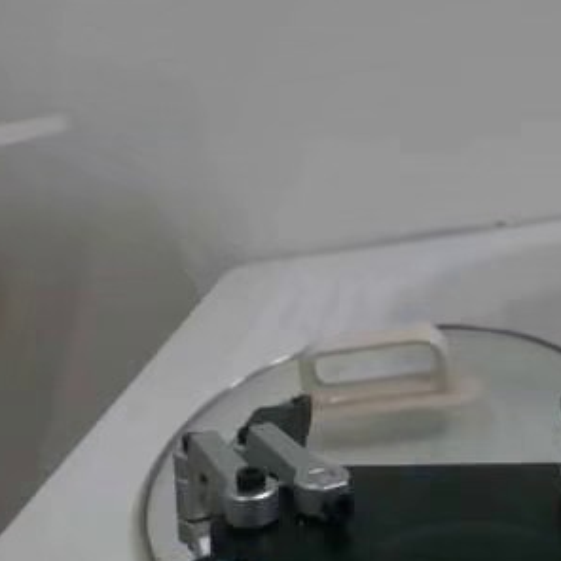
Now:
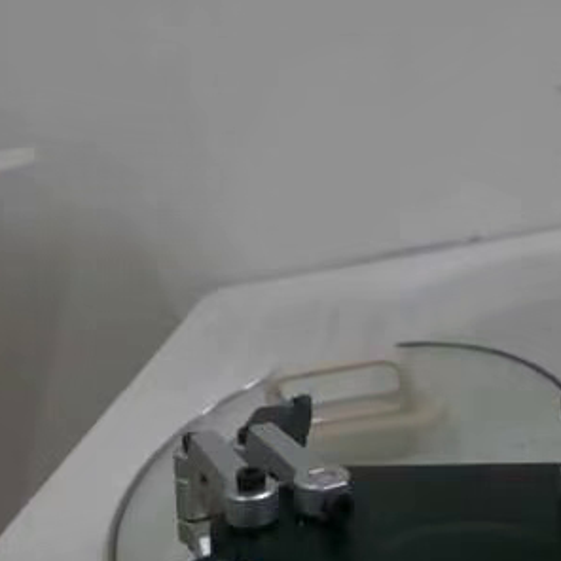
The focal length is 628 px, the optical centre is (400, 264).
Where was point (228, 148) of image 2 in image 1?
[255, 124]
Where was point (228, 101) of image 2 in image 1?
[257, 76]
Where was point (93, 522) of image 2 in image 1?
[122, 491]
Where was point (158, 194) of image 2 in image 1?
[183, 168]
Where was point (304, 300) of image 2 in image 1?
[328, 279]
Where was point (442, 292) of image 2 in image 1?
[469, 276]
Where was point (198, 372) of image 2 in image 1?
[222, 347]
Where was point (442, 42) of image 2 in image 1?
[476, 22]
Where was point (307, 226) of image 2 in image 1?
[332, 205]
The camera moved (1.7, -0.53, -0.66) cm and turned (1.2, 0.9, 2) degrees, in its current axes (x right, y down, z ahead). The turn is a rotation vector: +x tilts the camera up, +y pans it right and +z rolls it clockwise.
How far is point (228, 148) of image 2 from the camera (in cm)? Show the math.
In image 1: (255, 124)
Lens distortion: small
With the camera's turn undone = (255, 124) rotated by (-1.2, -0.9, -2) degrees = (241, 143)
Shift in x = 241 − 228 = 13 px
Pixels from centre = 241 − 400 = -159 px
Depth = (focal length × move right − pixels from centre × move ahead) / shift = (628 × 1.7 − (-159) × (-0.66)) / 13 = (1067.6 − 104.94) / 13 = 962.66 / 13 = 74.1 cm
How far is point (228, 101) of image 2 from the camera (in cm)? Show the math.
In image 1: (257, 76)
Lens distortion: small
With the camera's turn undone = (257, 76) rotated by (-1.2, -0.9, -2) degrees = (241, 95)
Shift in x = 241 − 228 = 13 px
Pixels from centre = 241 − 400 = -159 px
Depth = (focal length × move right − pixels from centre × move ahead) / shift = (628 × 1.7 − (-159) × (-0.66)) / 13 = (1067.6 − 104.94) / 13 = 962.66 / 13 = 74.1 cm
